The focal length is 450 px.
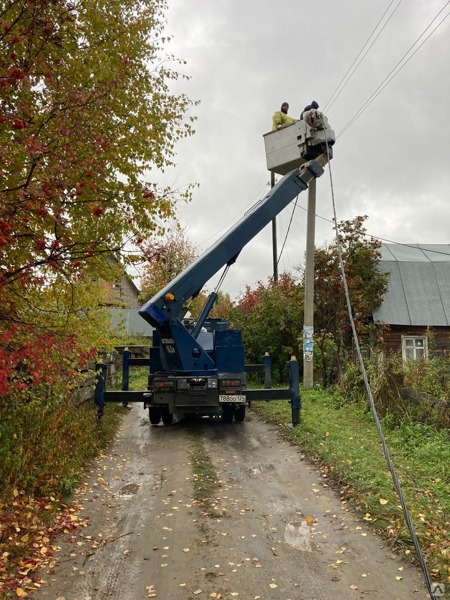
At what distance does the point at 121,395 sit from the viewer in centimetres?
918

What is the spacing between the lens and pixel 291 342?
50.6 feet

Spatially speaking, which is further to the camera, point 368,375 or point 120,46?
point 368,375

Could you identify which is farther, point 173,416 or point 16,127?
point 173,416

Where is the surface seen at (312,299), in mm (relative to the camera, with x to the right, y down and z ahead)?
(2481, -26, 12758)

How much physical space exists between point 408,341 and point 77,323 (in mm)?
14321

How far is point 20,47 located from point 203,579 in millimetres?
5543

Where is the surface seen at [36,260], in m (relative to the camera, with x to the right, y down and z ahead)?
(-1.79, -0.37, 4.25)

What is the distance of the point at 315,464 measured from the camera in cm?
702

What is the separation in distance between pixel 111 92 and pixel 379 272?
45.4 feet

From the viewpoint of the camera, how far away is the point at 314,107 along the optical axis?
398 inches

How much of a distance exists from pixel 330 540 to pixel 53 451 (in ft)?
12.7

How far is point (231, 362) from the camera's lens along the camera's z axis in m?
9.29

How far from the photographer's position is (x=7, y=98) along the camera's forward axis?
3.90 metres

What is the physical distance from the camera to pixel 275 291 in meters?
16.1

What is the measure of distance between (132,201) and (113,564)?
4.20 meters

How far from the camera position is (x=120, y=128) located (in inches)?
246

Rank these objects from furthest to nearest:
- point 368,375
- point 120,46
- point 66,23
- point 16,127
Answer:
point 368,375
point 120,46
point 66,23
point 16,127

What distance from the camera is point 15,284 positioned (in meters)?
4.58

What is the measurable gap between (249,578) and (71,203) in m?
3.59

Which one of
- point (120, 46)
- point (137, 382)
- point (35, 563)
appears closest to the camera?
point (35, 563)

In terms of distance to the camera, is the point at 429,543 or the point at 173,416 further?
the point at 173,416

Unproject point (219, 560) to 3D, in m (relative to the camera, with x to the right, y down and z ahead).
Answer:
(-0.05, 2.47, 4.26)
